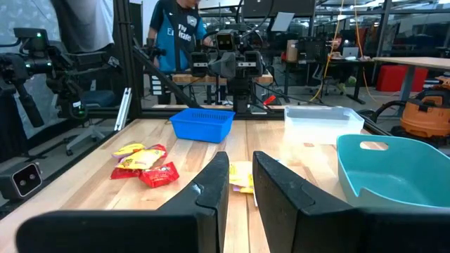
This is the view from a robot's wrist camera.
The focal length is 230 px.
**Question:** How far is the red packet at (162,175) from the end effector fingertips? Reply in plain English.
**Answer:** The distance separating the red packet at (162,175) from the fingertips is 34.6 cm.

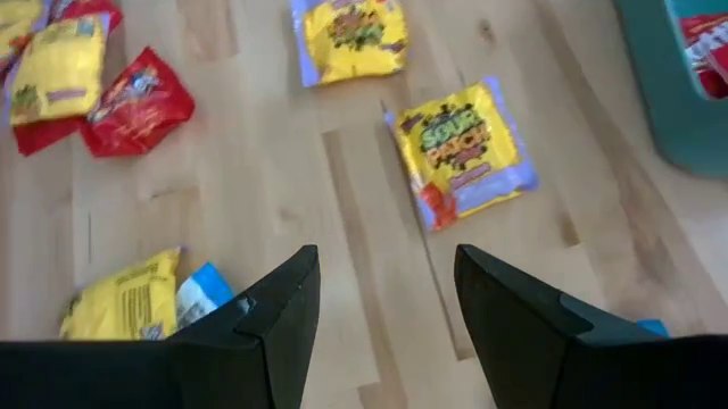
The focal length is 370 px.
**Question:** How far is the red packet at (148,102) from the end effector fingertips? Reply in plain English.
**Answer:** The distance separating the red packet at (148,102) from the fingertips is 22.6 cm.

